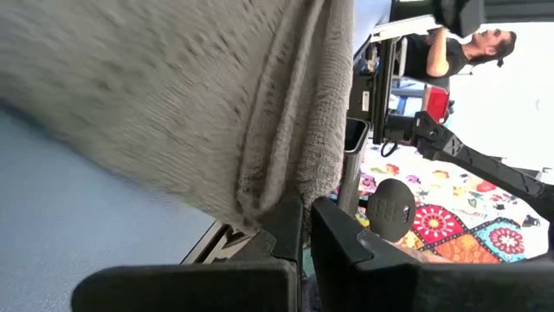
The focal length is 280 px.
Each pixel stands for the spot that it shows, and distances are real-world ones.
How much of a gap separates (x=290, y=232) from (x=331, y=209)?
22mm

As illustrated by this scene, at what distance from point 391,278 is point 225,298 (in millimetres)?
24

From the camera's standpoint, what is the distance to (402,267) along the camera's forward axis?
39mm

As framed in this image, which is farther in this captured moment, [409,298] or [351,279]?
[351,279]

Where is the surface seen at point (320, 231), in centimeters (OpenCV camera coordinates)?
(1.2, 2.1, 8.1)

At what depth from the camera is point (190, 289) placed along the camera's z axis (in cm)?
3.6

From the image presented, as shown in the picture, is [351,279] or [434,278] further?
[351,279]

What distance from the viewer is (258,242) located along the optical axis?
6.8cm

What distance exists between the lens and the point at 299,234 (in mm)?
73

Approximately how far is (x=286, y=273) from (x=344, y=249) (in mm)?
33

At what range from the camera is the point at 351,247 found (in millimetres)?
65

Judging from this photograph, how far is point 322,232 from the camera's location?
0.264 ft

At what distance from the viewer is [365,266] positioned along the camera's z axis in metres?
0.056

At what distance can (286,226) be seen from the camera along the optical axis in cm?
7.7

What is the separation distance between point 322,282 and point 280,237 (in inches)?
0.99

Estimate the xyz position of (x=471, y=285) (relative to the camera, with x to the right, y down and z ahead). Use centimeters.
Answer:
(2.5, 1.6, 3.5)
